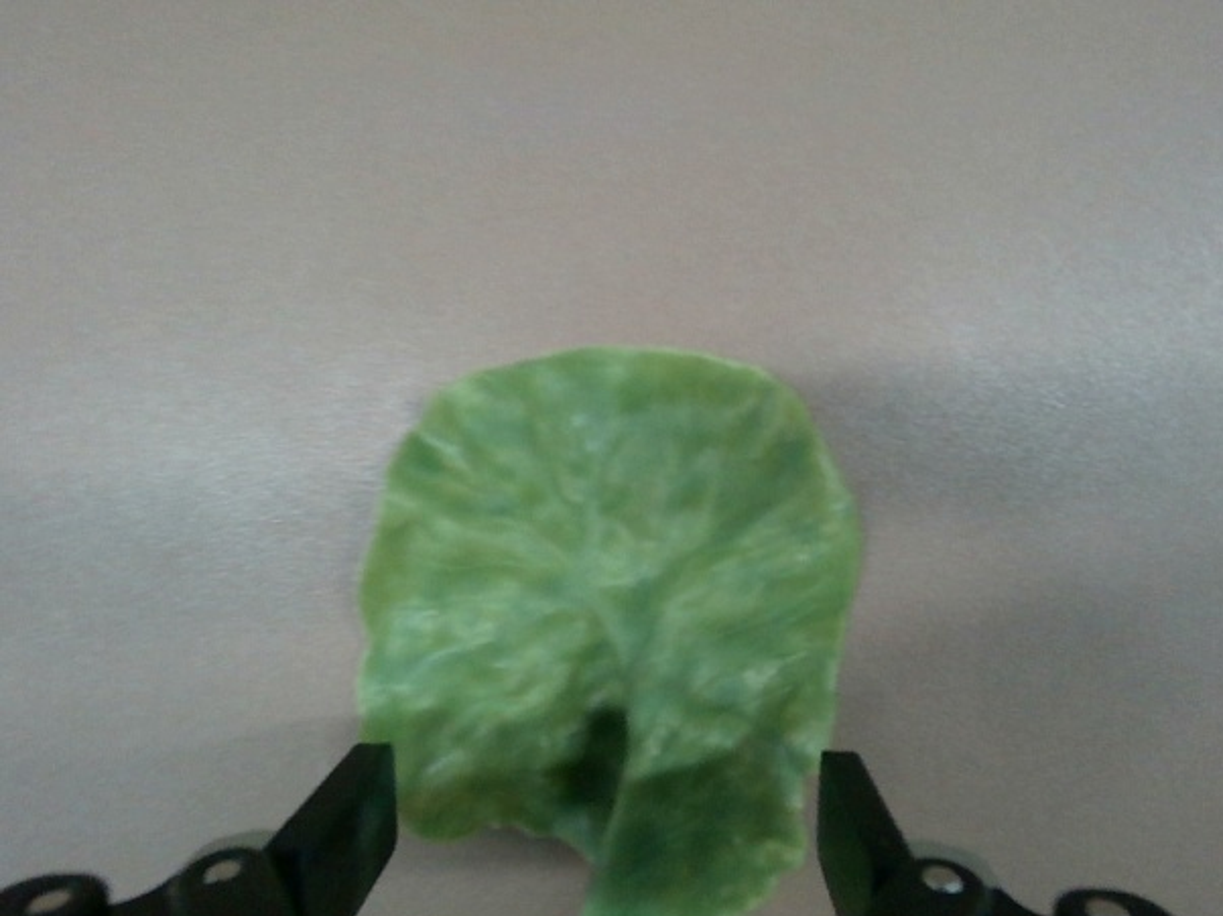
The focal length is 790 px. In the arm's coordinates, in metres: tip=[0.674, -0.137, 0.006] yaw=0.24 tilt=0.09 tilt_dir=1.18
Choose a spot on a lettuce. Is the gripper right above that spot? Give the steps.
Lettuce: at (608, 648)
Spot straight below the gripper: (607, 784)
Error right in the image ≈ 0.001 m
Error up in the image ≈ 0.030 m
Image right, in the arm's axes = (cos(yaw), sin(yaw)) = (cos(0.24), sin(0.24)) = (0.971, 0.238)
Image up, in the arm's axes = (-sin(yaw), cos(yaw)) = (-0.238, 0.971)
Move = error right * image right + error up * image up = 0.001 * (0.971, 0.238) + 0.030 * (-0.238, 0.971) = (-0.006, 0.029) m
Goal = tip + move = (0.674, -0.137) + (-0.006, 0.029) = (0.668, -0.108) m
Length of the move = sqrt((-0.006)^2 + 0.029^2) = 0.030 m
Lined up (within 0.02 m)? 0.030 >= 0.02, so no
